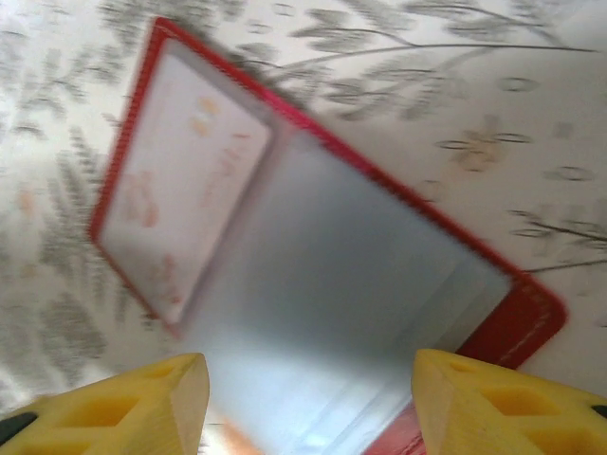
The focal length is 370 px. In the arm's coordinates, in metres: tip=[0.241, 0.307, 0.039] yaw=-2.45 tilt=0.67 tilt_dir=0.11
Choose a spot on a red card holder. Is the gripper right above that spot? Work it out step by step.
Red card holder: pixel (529, 313)
Where the gripper would land: (350, 339)
Offset right in the picture ≈ 0.047 m
Offset up in the picture ≈ 0.014 m
Picture right, in the arm's axes = (cos(yaw), sin(yaw)) = (cos(-2.45), sin(-2.45)) = (-0.770, -0.638)
Picture up, in the arm's axes = (-sin(yaw), cos(yaw)) = (0.638, -0.770)
Move = offset right × picture right + offset up × picture up = 0.047 × (-0.770, -0.638) + 0.014 × (0.638, -0.770) = (-0.027, -0.041) m
New position = tip + move = (0.241, 0.307) + (-0.027, -0.041) = (0.214, 0.266) m
Distance to move = √((-0.027)² + (-0.041)²) = 0.049 m
Lined up (within 0.02 m)? 0.049 ≥ 0.02, so no
